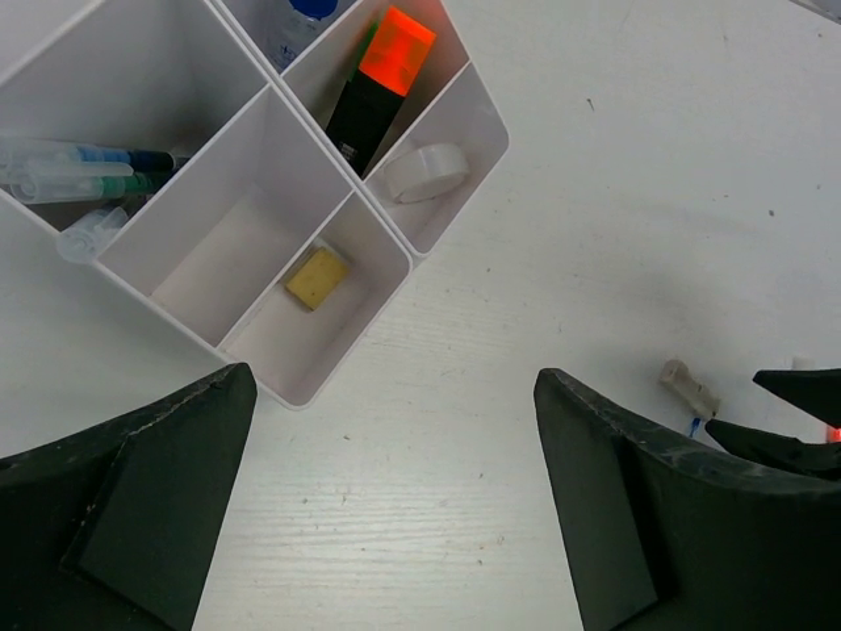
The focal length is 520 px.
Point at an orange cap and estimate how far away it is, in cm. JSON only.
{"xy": [401, 45], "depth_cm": 24.5}
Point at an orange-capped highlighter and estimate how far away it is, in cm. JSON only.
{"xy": [372, 99], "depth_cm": 25.7}
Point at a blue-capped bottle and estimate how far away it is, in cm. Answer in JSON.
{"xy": [298, 20], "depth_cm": 22.9}
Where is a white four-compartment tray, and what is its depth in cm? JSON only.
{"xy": [167, 75], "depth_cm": 22.1}
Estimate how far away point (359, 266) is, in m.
0.308
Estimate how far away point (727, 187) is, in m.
0.440
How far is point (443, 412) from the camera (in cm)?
33.5
